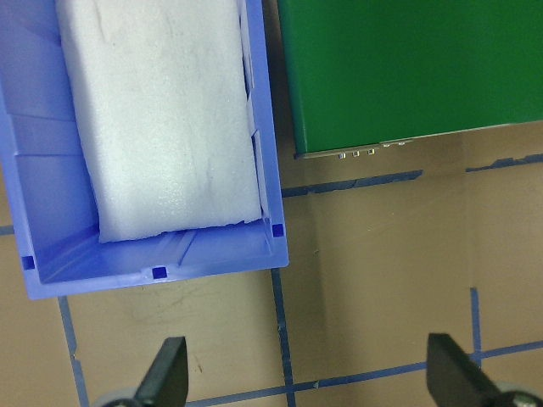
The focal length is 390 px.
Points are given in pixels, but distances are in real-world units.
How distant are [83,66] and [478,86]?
0.38 m

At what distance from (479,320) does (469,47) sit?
0.32 m

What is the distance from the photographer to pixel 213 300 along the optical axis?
1.493 feet

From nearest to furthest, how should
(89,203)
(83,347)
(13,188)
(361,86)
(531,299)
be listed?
(13,188) < (361,86) < (89,203) < (83,347) < (531,299)

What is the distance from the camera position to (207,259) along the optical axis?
316mm

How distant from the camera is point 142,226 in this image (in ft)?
1.31

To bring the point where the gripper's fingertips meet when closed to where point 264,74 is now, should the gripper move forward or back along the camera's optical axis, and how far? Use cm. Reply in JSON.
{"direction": "forward", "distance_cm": 13.3}

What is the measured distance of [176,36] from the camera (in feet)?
1.25

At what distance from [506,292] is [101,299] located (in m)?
0.48

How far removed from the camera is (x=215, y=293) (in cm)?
45.4

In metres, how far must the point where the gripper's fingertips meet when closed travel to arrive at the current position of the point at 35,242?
0.24

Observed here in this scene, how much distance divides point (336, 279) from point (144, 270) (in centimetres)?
24.0

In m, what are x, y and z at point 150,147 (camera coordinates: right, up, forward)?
(-0.122, 0.058, 0.391)

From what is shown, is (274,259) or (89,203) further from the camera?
(89,203)

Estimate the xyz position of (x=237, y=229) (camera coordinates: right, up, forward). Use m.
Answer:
(-0.038, -0.025, 0.406)

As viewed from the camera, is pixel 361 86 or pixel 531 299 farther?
pixel 531 299

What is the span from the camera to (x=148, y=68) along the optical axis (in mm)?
382

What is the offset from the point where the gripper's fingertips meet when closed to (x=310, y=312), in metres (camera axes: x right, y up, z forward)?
(0.032, -0.070, 0.307)

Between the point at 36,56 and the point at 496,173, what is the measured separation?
19.32 inches

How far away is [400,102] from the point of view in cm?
36.8

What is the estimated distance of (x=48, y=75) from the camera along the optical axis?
1.138 feet

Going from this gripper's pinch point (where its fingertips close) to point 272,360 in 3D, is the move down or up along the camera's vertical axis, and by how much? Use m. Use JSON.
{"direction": "down", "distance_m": 0.129}

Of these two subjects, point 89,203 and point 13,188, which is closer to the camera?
point 13,188

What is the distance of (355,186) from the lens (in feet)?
1.48

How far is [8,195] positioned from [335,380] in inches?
15.75

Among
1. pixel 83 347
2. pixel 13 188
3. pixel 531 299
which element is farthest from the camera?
pixel 531 299

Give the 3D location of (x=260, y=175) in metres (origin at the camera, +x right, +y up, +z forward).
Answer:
(-0.011, 0.026, 0.344)
